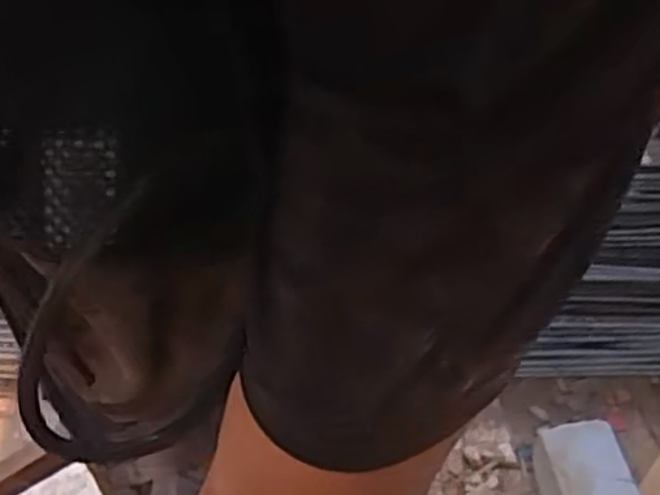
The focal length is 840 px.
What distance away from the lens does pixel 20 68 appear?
0.721ft

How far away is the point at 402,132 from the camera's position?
180 mm

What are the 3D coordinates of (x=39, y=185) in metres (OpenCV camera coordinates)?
(-0.079, -0.017, 0.226)

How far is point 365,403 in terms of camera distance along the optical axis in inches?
8.61

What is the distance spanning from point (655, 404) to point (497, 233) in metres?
1.195

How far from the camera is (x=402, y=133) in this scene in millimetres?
180

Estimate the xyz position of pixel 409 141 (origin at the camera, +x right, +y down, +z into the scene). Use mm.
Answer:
(16, -22, 180)

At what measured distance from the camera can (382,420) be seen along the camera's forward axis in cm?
22.5

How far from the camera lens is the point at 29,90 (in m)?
0.221

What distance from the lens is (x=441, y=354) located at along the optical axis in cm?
21.6

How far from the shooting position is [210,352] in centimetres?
43.9

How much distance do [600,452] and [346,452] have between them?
102.5 cm

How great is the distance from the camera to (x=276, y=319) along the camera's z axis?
216mm

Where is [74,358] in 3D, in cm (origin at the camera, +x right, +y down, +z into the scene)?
(-15.1, 6.6, 48.4)

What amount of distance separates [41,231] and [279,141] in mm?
72
